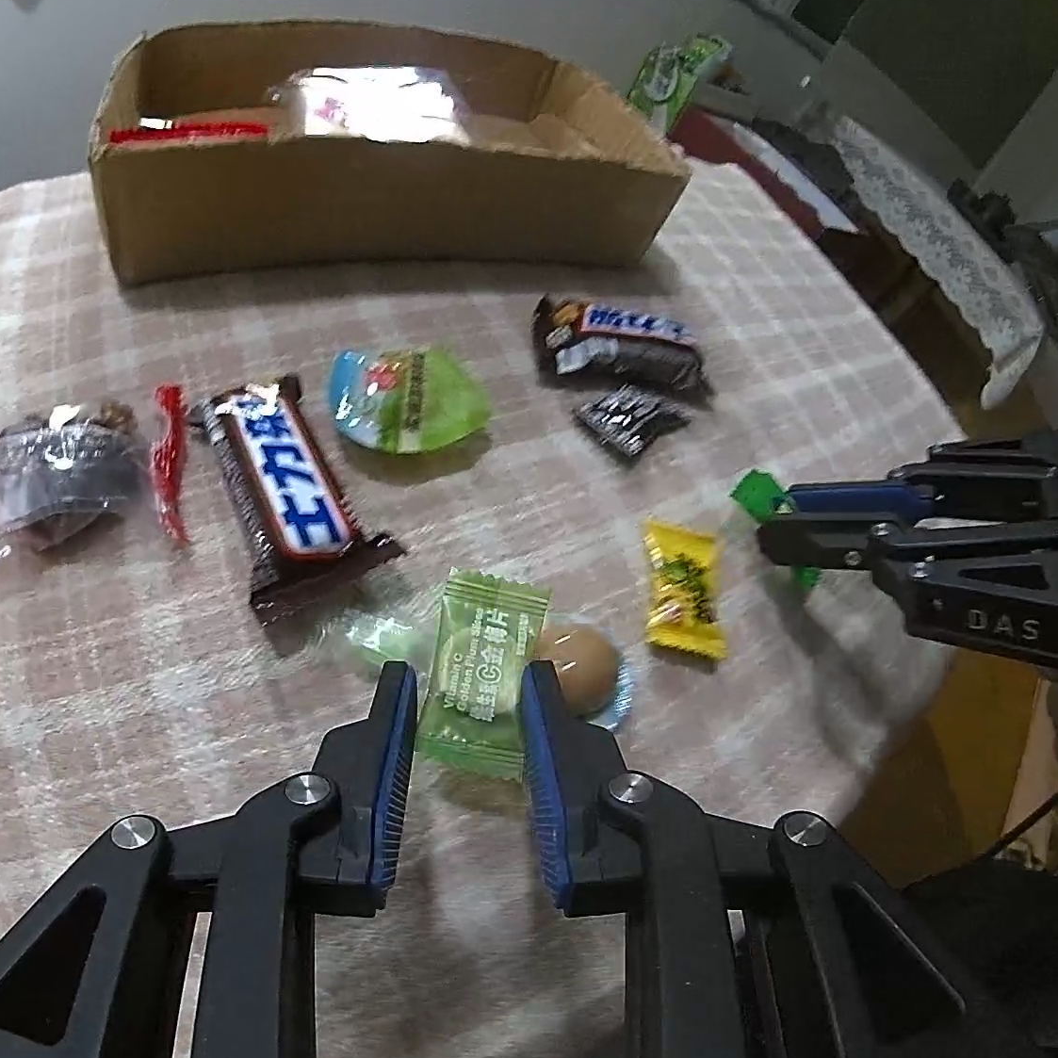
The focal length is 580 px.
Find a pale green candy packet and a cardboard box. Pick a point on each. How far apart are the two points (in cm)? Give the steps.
Pale green candy packet: pixel (487, 619), depth ≈ 13.0 cm
Cardboard box: pixel (561, 172), depth ≈ 19.8 cm
Gap across the image ≈ 16.5 cm
Depth gap = 19.8 - 13.0 = 6.8 cm
Total distance = √(gap across the image² + depth gap²) = √(16.5² + 6.8²) = 17.8 cm
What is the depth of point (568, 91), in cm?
28.4
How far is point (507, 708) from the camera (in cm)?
12.6
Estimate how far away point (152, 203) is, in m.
0.154
